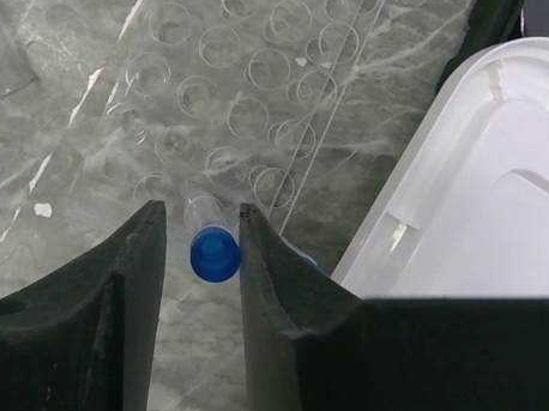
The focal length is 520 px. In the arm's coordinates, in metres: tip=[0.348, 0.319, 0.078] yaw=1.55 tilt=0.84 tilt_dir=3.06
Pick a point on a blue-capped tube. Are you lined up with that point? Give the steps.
Blue-capped tube: at (213, 252)
Where the gripper would land, going straight down: (200, 213)
Offset right in the image ≈ 0.003 m
Offset up in the image ≈ -0.007 m
Image right, in the arm's axes = (cos(yaw), sin(yaw)) = (cos(1.55), sin(1.55)) = (0.021, 1.000)
Image up, in the arm's axes = (-sin(yaw), cos(yaw)) = (-1.000, 0.021)
Move = offset right × image right + offset up × image up = 0.003 × (0.021, 1.000) + (-0.007) × (-1.000, 0.021) = (0.007, 0.003) m
New position = tip + move = (0.348, 0.319) + (0.007, 0.003) = (0.355, 0.322) m
Length of the move = √(0.007² + 0.003²) = 0.008 m
Lined up (within 0.02 m)? 0.008 < 0.02, so yes
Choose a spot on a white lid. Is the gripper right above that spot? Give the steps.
White lid: at (542, 188)
Where the gripper would land, going straight down: (200, 213)
Offset right in the image ≈ 0.126 m
Offset up in the image ≈ 0.004 m
Image right, in the arm's axes = (cos(yaw), sin(yaw)) = (cos(1.55), sin(1.55)) = (0.021, 1.000)
Image up, in the arm's axes = (-sin(yaw), cos(yaw)) = (-1.000, 0.021)
Move = offset right × image right + offset up × image up = 0.126 × (0.021, 1.000) + 0.004 × (-1.000, 0.021) = (-0.001, 0.126) m
New position = tip + move = (0.348, 0.319) + (-0.001, 0.126) = (0.347, 0.445) m
Length of the move = √((-0.001)² + 0.126²) = 0.126 m
Lined up (within 0.02 m)? 0.126 ≥ 0.02, so no
